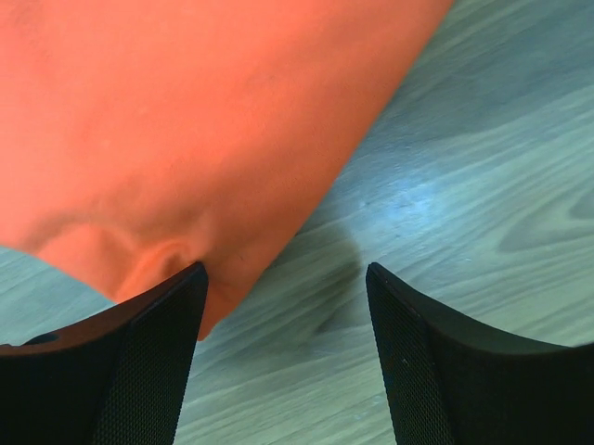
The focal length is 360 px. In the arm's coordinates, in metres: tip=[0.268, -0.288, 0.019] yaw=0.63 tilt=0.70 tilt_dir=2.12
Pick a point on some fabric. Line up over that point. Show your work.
Fabric: pixel (178, 133)
Where the gripper would land: (284, 260)
Offset right in the picture ≈ -0.041 m
Offset up in the picture ≈ 0.054 m
Picture right, in the arm's axes = (cos(yaw), sin(yaw)) = (cos(0.63), sin(0.63)) = (0.808, 0.589)
Picture up, in the arm's axes = (-sin(yaw), cos(yaw)) = (-0.589, 0.808)
Move = offset right × picture right + offset up × picture up = -0.041 × (0.808, 0.589) + 0.054 × (-0.589, 0.808) = (-0.065, 0.019) m
New position = tip + move = (0.268, -0.288) + (-0.065, 0.019) = (0.203, -0.269) m
Length of the move = √((-0.065)² + 0.019²) = 0.068 m
Lined up before moving (within 0.02 m)? 0.068 ≥ 0.02, so no
